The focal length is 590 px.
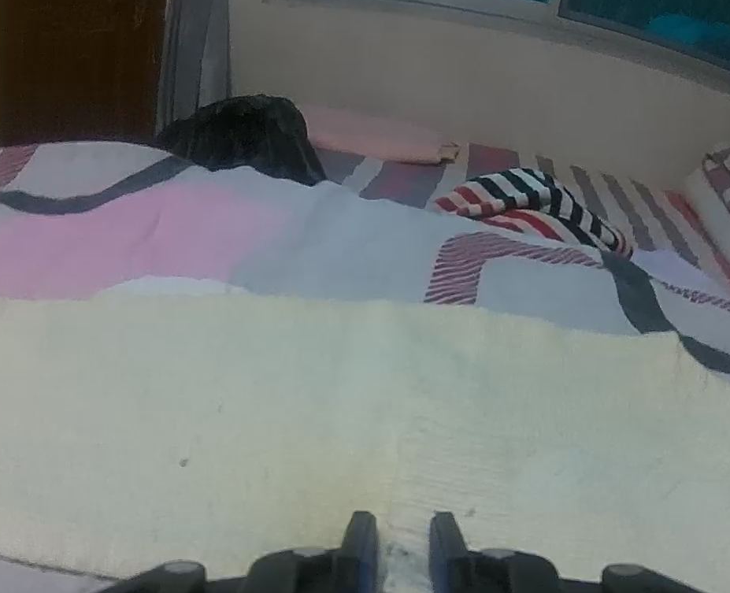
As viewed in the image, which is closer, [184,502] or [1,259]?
[184,502]

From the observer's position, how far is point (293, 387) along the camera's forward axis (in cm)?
20.5

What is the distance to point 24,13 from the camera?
1.754 metres

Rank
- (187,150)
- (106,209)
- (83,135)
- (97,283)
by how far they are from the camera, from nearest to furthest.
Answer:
(97,283) < (106,209) < (187,150) < (83,135)

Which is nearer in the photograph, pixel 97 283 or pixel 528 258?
pixel 97 283

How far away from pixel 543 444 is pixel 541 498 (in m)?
0.027

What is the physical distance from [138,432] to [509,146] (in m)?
1.753

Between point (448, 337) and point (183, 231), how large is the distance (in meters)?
0.161

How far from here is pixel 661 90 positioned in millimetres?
1590

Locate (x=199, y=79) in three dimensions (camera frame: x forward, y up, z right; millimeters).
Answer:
(1704, 691, -517)

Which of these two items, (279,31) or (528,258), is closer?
(528,258)

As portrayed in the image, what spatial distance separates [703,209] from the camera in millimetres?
1426

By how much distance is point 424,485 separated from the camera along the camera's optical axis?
17.1 centimetres

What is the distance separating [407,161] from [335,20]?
1.976 ft

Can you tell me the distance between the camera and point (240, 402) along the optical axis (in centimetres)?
19.5

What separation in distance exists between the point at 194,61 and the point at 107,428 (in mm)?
1755

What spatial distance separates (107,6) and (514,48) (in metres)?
1.353

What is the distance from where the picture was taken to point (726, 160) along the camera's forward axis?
142.1 cm

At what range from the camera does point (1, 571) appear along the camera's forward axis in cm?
12.2

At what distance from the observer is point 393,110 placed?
1.784 m

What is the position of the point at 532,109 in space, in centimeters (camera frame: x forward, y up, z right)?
(170.8, 59.6, 50.5)

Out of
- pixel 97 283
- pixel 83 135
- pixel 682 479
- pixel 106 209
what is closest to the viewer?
pixel 682 479

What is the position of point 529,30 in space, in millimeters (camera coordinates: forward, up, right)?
(1618, 833, 481)
